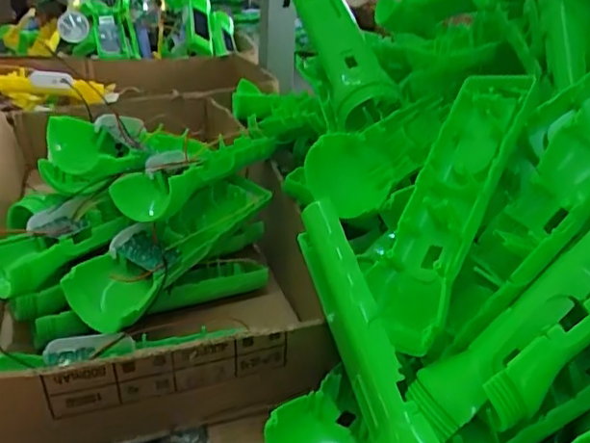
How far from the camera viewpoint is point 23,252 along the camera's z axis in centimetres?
36.1

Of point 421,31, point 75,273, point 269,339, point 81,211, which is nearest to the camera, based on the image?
point 269,339

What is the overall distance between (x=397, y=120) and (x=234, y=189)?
0.129m

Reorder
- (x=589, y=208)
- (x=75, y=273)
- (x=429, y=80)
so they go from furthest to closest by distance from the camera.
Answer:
1. (x=429, y=80)
2. (x=75, y=273)
3. (x=589, y=208)

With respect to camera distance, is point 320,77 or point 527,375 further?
point 320,77

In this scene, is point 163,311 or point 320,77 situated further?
point 320,77

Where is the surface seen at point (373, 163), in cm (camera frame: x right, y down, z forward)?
(5.1, -3.7, 37.9)

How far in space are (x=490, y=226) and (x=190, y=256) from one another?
18.6 cm

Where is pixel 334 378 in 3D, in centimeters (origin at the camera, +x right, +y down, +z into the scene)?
(2.2, 8.9, 33.6)

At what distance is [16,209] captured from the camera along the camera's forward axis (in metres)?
0.406

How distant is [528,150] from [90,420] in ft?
0.906

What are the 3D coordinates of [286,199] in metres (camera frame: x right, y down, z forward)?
(-0.007, -0.017, 0.456)

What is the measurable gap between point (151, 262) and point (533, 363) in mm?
229

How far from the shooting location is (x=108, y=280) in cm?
36.3

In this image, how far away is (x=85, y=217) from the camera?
15.21 inches

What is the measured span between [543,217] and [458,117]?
0.074 metres

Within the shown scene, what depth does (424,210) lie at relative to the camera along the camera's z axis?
31.8 centimetres

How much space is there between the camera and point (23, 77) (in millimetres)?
707

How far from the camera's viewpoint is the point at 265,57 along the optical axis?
0.774 m

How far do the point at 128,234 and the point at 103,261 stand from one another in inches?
0.97

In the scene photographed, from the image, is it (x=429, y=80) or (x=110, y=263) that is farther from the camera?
(x=429, y=80)

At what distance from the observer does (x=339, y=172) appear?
0.365 m

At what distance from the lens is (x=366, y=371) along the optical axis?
285 mm
